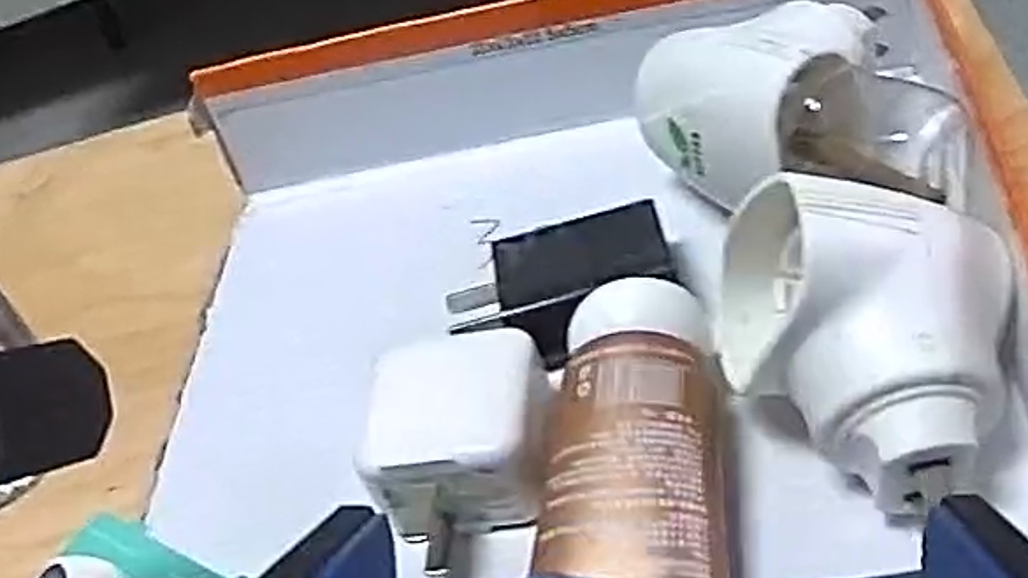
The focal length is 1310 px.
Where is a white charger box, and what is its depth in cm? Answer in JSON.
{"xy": [456, 411], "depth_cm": 27.7}
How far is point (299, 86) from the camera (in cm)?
39.0
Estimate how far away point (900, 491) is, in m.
0.253
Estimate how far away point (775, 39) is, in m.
0.320
